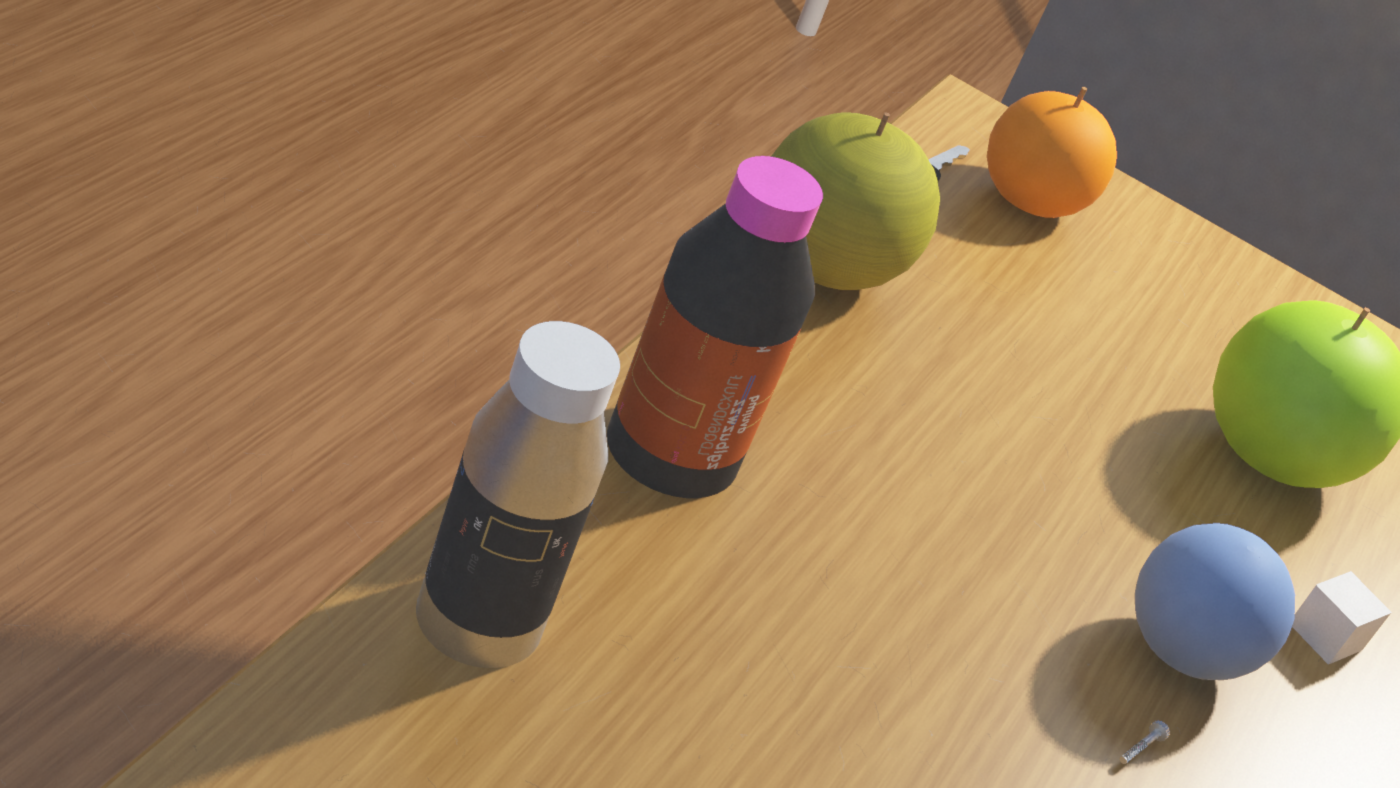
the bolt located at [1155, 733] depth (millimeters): 697
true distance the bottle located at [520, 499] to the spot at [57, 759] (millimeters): 973
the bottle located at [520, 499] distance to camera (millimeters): 585
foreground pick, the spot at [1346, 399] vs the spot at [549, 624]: spot at [549, 624]
